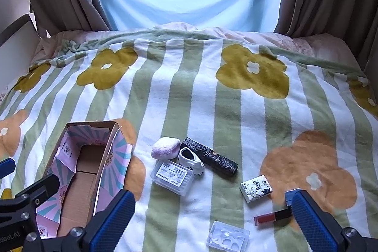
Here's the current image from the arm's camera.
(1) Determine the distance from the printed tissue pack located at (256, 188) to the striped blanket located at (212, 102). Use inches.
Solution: 10.3 in
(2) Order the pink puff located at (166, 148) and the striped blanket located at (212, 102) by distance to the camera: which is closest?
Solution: The pink puff
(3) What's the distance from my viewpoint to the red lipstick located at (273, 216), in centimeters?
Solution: 36.0 cm
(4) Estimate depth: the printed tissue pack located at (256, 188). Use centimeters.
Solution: 39.1 cm
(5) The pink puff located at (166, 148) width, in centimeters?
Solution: 6.4 cm
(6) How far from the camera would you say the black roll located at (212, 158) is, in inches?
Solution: 17.0 in
